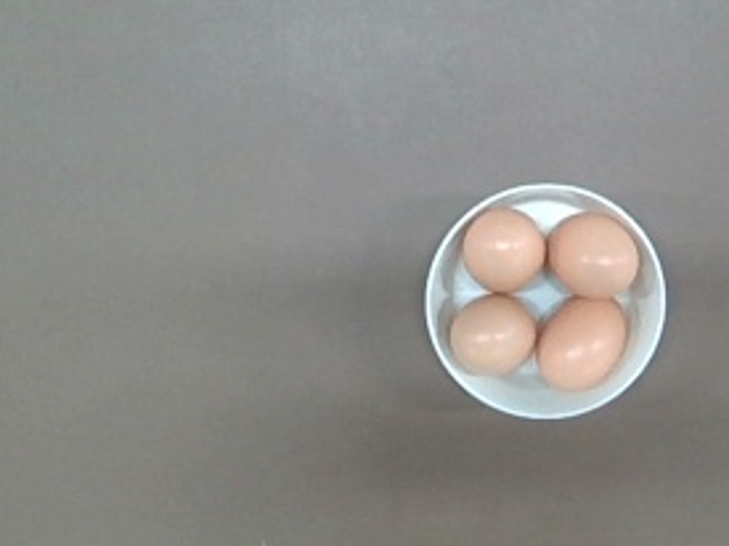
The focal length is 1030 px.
Q: When packing a bag, which of the bowl at (523, 393) or the egg at (581, 343) is the less bulky item to fit in?
A: The egg.
Q: Suppose the image is mirrored across its horizontal midline. Is the egg at (581, 343) then left or right of centre?
A: Right.
Q: If one were laid flat on top of the other, which could completely hide the other from above, the egg at (581, 343) or the bowl at (523, 393)?
A: The bowl.
